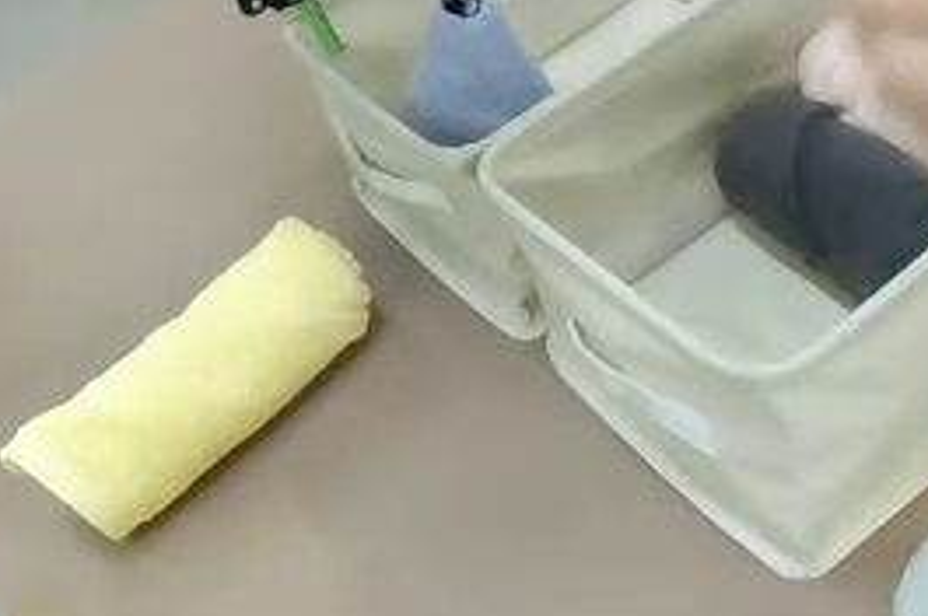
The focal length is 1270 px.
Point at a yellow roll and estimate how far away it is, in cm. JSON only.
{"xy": [152, 425], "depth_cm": 70.1}
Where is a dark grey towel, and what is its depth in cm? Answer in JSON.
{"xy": [821, 187], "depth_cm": 61.6}
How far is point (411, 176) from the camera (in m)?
0.700
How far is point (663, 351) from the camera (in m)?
0.523
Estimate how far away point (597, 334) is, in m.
0.588
